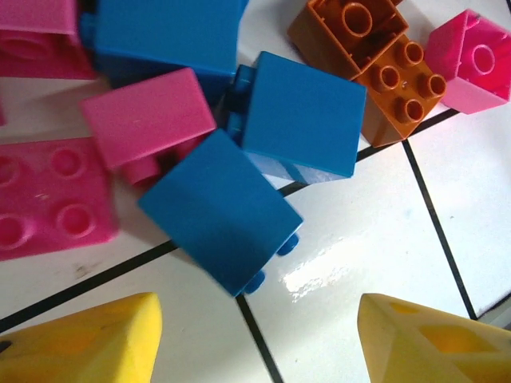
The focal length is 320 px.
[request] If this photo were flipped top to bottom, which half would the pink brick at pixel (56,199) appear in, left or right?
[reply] left
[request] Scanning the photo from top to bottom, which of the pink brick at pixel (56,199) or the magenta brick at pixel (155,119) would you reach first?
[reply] the magenta brick
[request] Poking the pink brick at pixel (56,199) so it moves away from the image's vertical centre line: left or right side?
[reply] right
